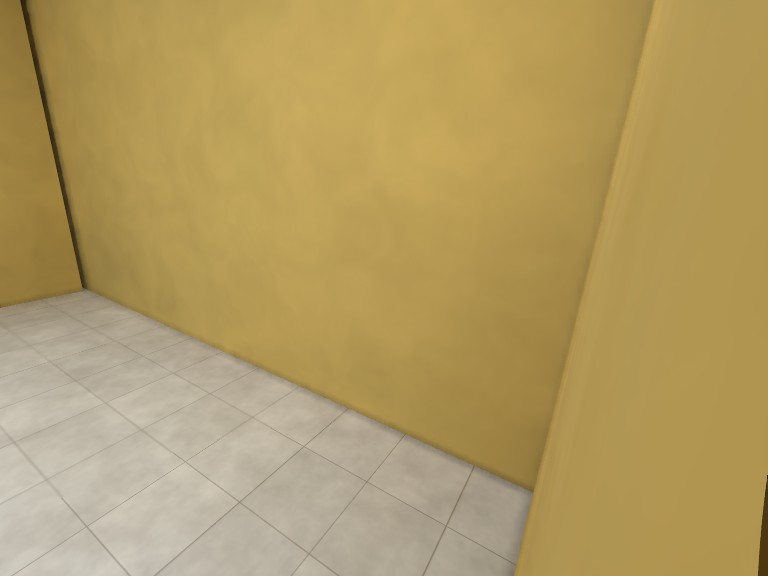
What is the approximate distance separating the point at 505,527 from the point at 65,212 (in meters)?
4.01

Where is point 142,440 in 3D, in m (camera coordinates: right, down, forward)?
(-1.101, 0.695, 1.619)

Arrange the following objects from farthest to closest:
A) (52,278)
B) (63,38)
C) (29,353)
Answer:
(52,278) > (63,38) > (29,353)

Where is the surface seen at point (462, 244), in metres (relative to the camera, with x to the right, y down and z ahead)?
(0.304, -0.168, 1.375)

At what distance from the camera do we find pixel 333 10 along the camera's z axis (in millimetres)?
1419

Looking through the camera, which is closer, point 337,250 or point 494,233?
point 494,233

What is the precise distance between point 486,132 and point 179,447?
71.80 inches

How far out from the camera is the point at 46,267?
3073 millimetres

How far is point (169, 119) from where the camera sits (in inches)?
83.52

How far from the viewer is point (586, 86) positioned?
1061 mm

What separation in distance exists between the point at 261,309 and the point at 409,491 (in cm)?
126.8

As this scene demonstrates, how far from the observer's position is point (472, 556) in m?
1.21

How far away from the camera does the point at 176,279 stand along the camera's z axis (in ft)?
8.23

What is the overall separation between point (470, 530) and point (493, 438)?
0.36 metres

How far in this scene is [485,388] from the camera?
57.89 inches

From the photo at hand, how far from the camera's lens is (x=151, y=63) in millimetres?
2083

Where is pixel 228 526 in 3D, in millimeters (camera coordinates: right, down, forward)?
(-552, 846, 1260)

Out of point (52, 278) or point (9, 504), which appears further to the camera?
point (52, 278)

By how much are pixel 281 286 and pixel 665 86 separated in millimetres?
1985

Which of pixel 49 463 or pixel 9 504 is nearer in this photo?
pixel 9 504

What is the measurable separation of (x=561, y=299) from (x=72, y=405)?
92.66 inches

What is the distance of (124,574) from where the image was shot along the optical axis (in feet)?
3.60

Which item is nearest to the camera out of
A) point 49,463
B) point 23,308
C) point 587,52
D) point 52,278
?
point 587,52
